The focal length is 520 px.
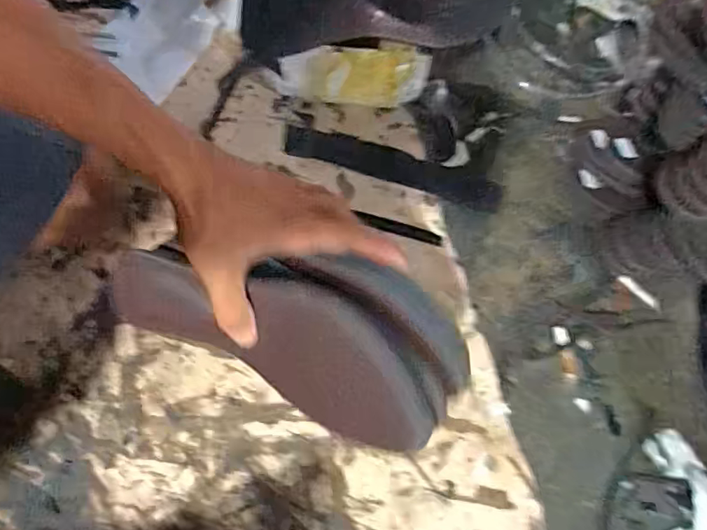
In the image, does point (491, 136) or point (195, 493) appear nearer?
point (195, 493)

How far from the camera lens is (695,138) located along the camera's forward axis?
544mm

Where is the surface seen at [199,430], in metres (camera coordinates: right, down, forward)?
(-0.151, 0.161, 0.482)

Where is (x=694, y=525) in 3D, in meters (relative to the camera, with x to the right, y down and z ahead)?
(0.307, 0.242, 0.526)

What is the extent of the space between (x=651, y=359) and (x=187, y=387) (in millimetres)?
468

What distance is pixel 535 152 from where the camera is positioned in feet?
2.167

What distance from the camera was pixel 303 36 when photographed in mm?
518

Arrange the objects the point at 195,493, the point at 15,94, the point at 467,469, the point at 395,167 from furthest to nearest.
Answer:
the point at 395,167 > the point at 467,469 > the point at 195,493 > the point at 15,94

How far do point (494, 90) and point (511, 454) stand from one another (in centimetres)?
42.0

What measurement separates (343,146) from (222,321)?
0.337 m

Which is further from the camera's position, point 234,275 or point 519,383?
point 519,383

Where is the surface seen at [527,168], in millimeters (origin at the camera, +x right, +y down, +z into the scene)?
(193, -108, 650)

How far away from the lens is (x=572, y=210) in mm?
637

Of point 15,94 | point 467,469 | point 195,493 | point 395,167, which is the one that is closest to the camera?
point 15,94

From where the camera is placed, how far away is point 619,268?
616 millimetres

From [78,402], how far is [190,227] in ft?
0.890

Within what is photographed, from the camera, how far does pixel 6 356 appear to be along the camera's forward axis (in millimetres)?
474

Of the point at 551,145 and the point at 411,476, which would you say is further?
the point at 551,145

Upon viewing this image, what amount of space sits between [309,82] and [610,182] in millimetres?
348

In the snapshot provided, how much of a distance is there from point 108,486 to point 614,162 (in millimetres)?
628

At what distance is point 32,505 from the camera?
1.417ft

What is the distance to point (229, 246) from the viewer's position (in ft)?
1.095

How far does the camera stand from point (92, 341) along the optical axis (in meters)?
0.494
